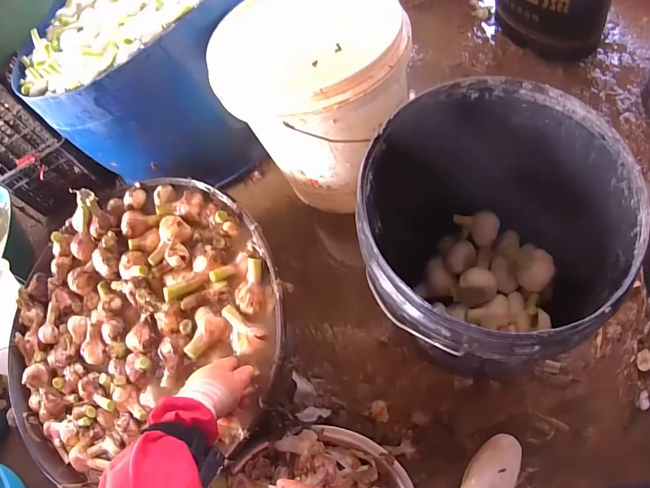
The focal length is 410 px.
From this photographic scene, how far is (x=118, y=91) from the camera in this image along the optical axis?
0.590 m

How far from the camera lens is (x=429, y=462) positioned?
607mm

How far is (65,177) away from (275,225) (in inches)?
25.07

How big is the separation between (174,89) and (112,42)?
0.146 meters

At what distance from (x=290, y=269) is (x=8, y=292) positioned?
626 mm

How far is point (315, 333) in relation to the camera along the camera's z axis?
0.749 metres

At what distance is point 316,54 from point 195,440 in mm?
735

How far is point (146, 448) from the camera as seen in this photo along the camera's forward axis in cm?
34.2

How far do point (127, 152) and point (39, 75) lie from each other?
27.6 cm

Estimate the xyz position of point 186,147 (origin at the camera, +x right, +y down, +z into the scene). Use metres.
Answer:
(-0.292, -0.203, 0.811)

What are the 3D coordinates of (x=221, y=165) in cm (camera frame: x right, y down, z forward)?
(-23.6, -17.9, 90.4)

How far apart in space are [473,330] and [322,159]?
0.418 meters

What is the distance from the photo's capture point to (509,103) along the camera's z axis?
45.0 centimetres

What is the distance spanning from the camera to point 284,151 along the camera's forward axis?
0.685m

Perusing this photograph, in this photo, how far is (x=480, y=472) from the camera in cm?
53.9

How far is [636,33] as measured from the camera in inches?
32.34

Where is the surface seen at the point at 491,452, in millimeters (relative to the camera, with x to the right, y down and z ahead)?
(272, 334, 551)

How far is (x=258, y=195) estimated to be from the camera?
0.904m
